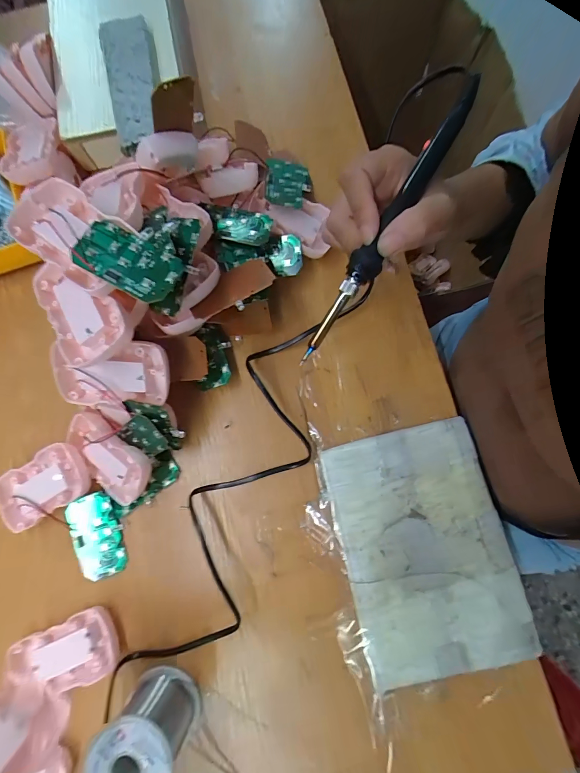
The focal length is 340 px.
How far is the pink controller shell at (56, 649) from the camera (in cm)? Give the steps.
Edge pixels: (7, 674), (114, 624)
Real span: about 10.2 cm
Span in pixels = sqrt((114 - 7)^2 + (674 - 624)^2) = 118 px
Depth = focal length * real span / span in pixels = 340 * 10.2 / 118 = 29.4 cm
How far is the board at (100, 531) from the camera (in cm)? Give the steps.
Edge pixels: (84, 495), (110, 576)
Real span: about 7.8 cm
Span in pixels = sqrt((110 - 84)^2 + (576 - 495)^2) = 85 px
Depth = focal length * real span / span in pixels = 340 * 7.8 / 85 = 31.2 cm
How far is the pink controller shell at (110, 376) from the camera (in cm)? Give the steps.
Edge pixels: (53, 373), (169, 373)
Real span: about 9.5 cm
Span in pixels = 169 - 53 = 116 px
Depth = focal length * real span / span in pixels = 340 * 9.5 / 116 = 27.8 cm
